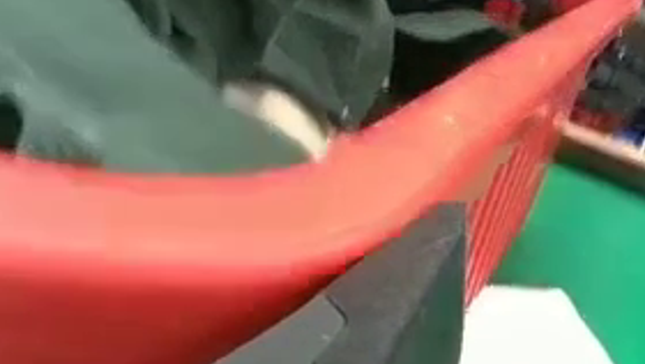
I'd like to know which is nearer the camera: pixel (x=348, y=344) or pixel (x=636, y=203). Comparing pixel (x=348, y=344) with pixel (x=636, y=203), the nearer to the camera is pixel (x=348, y=344).
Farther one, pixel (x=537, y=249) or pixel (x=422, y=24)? Between pixel (x=537, y=249) and pixel (x=422, y=24), the more distant from the lens is pixel (x=537, y=249).
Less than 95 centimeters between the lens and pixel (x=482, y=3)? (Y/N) Y
